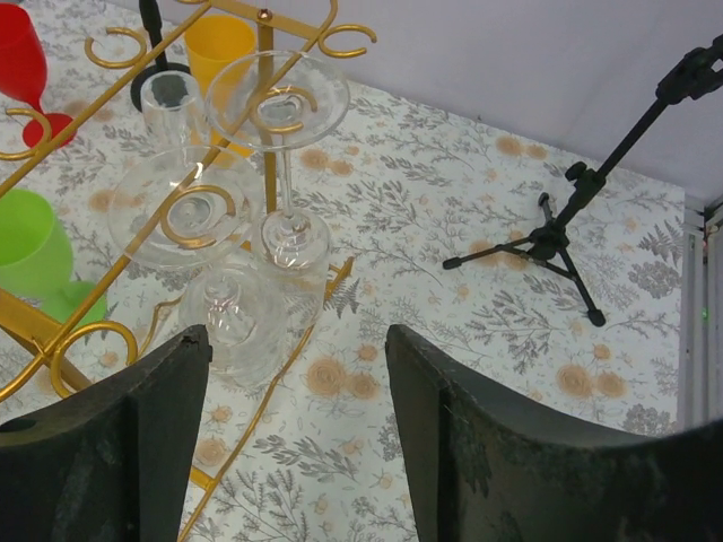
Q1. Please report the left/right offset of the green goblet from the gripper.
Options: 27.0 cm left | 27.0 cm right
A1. 27.0 cm left

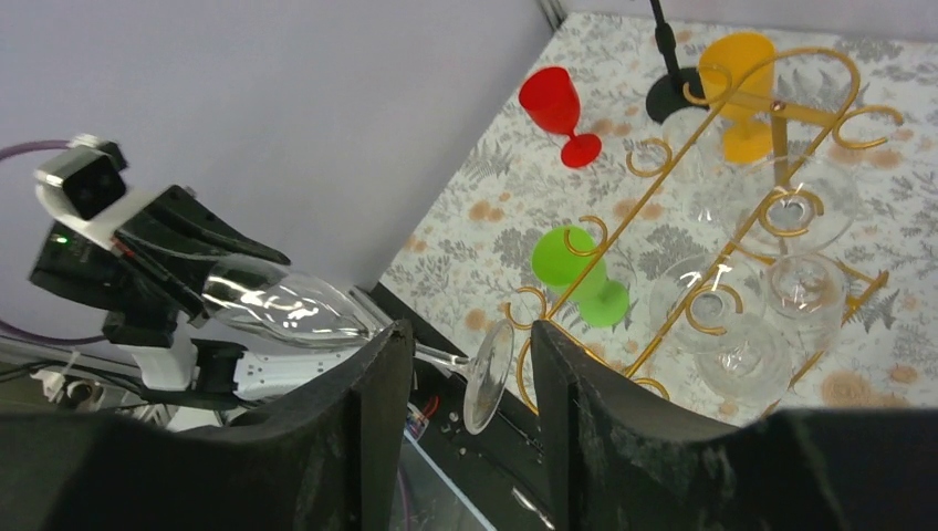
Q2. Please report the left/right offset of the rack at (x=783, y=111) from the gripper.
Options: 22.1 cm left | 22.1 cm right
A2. 22.1 cm right

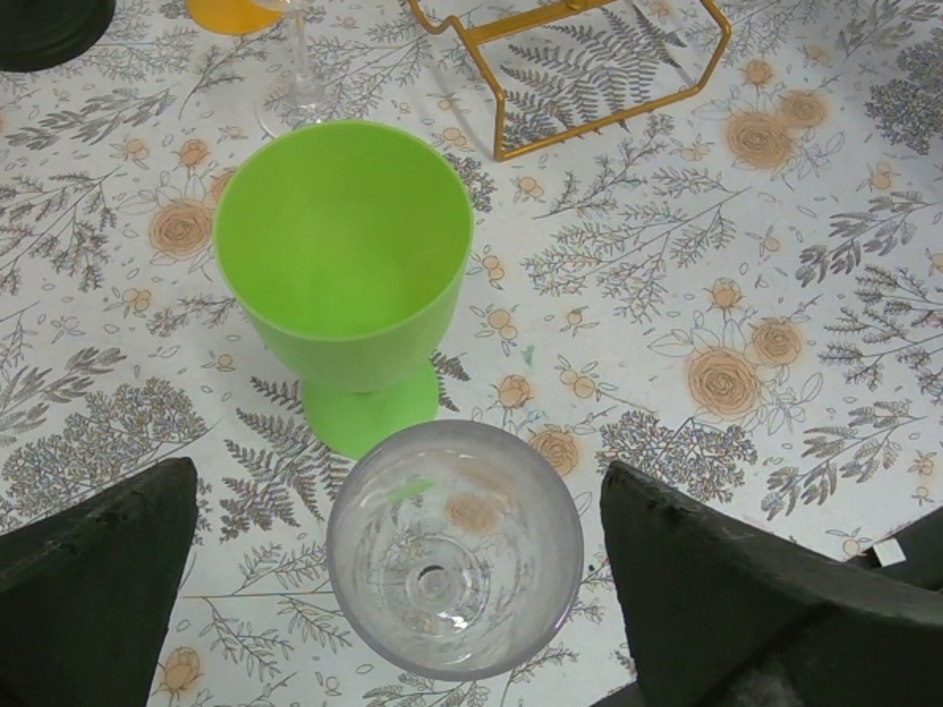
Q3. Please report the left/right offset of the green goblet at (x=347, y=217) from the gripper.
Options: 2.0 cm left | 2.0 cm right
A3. 2.0 cm left

